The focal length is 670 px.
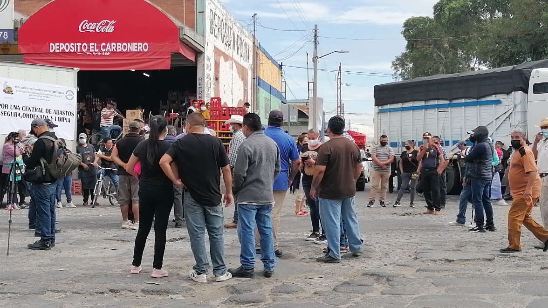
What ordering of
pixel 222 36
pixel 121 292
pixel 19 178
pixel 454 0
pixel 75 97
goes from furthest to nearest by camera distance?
pixel 454 0
pixel 222 36
pixel 75 97
pixel 19 178
pixel 121 292

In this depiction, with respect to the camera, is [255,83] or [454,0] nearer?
[255,83]

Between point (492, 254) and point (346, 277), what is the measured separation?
8.13ft

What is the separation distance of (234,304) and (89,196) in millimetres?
12985

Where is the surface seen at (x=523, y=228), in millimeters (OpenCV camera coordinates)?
(4274, 1269, 11403)

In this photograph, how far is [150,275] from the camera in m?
7.23

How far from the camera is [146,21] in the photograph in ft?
68.0

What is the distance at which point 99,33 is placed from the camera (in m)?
21.0

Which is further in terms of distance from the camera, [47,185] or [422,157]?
[422,157]

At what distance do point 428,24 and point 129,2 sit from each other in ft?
97.6

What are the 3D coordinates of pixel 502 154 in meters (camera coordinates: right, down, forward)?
(5.95, 0.00, 17.36)

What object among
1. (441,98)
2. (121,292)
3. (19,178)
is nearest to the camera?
(121,292)

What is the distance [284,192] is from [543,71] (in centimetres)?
1103

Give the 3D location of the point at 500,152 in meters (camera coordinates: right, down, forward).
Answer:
(5.89, -0.04, 17.30)

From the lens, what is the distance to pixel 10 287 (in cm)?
662

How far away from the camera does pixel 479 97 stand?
18.4 m

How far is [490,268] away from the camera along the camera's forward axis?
7.65 metres

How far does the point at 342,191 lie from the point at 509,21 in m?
24.2

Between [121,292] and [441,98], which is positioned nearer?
[121,292]

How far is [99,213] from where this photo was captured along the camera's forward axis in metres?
14.0

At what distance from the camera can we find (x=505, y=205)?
53.4ft

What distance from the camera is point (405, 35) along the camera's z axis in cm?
4796

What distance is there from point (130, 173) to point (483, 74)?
13.5 m
